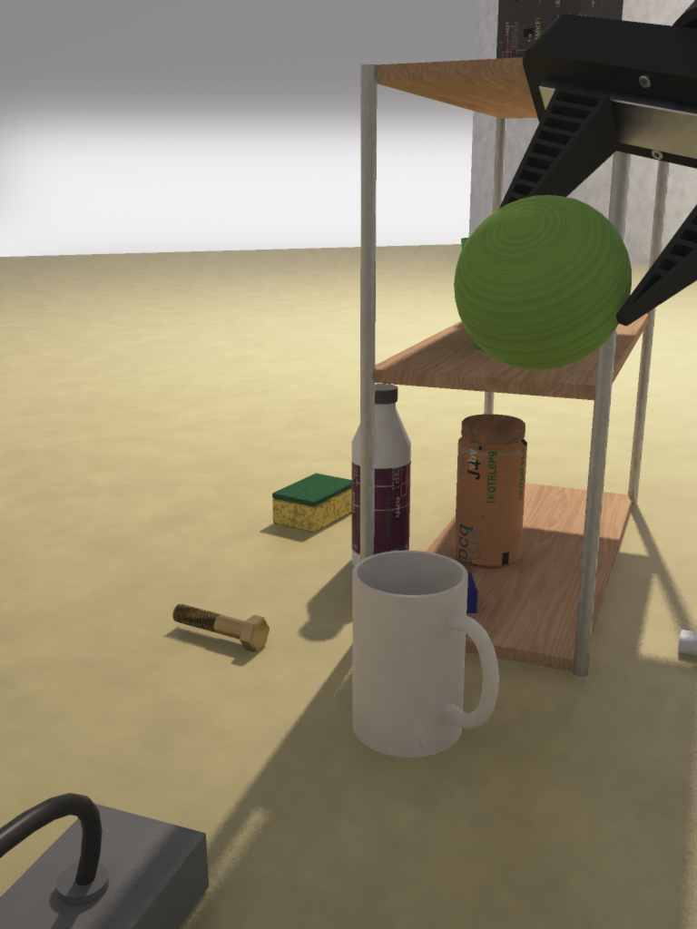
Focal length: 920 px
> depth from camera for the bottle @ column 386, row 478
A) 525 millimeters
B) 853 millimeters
B
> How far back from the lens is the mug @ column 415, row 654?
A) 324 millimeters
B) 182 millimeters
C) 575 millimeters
C
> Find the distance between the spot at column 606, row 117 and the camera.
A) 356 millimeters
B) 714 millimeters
A
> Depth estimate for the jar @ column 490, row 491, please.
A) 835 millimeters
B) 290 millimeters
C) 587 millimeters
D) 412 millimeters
A
